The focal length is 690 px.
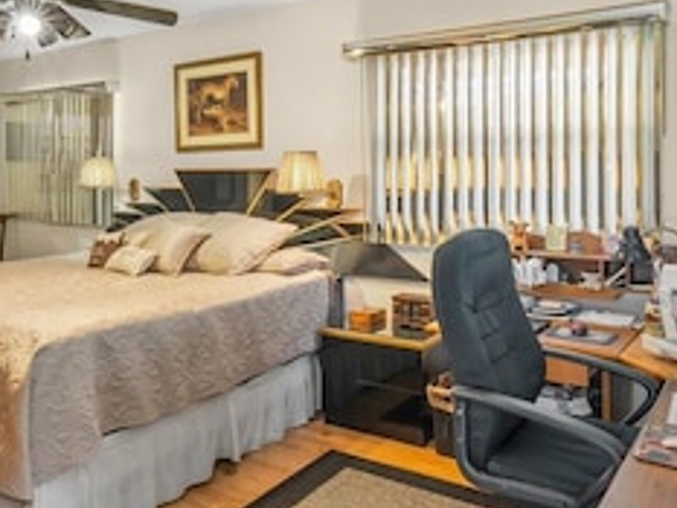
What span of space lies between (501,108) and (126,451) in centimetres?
240

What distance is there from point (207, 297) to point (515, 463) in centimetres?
160

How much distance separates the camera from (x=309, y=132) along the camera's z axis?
420cm

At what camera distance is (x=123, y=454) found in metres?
2.59

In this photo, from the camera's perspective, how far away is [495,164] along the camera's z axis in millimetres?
3618

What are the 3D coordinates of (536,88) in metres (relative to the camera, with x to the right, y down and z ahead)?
(0.93, -0.83, 3.47)

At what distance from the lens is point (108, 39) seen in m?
5.01

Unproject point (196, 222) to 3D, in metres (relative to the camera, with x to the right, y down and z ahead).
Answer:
(-0.91, -0.22, 4.22)

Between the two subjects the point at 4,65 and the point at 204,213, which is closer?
the point at 204,213

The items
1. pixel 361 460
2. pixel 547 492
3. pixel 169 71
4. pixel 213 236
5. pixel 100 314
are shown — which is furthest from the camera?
pixel 169 71

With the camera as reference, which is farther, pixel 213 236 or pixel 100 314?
pixel 213 236

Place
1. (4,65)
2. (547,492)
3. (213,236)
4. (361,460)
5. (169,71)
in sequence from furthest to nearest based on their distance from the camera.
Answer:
(4,65) → (169,71) → (213,236) → (361,460) → (547,492)

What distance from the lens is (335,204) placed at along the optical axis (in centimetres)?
407

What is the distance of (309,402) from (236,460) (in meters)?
0.69

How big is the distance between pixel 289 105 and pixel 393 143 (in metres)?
0.79

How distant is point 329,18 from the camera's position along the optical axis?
4.07 metres

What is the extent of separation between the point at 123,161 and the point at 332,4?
6.67 feet

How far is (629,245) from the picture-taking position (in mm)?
3221

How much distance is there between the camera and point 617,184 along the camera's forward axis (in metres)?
3.32

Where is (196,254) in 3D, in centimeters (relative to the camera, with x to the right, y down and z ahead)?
(-85, -2, 392)

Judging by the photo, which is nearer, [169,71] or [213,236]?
[213,236]

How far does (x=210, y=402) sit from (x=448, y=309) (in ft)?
4.86

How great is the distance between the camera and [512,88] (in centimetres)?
353
